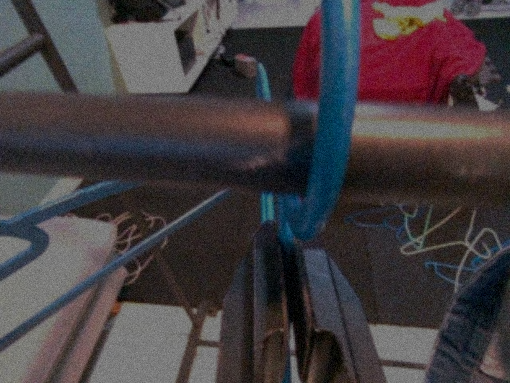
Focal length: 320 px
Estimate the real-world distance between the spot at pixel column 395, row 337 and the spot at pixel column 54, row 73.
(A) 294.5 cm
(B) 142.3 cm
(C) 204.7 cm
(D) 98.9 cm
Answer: (D)
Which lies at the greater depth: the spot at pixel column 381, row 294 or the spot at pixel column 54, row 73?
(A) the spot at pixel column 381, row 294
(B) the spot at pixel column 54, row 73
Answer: (A)
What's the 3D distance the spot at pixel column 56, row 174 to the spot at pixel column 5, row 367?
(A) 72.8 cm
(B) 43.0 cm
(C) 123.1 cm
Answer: (A)
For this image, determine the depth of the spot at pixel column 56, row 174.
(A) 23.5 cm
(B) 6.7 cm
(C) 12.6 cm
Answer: (B)
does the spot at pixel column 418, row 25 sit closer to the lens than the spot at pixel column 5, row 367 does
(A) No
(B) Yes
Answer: (A)
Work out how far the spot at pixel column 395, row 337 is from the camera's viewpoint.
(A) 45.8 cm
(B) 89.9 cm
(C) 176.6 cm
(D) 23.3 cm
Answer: (B)
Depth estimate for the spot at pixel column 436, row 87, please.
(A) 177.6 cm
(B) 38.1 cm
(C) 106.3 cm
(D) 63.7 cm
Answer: (C)
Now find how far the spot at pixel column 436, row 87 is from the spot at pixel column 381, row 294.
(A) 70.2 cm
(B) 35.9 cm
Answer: (A)
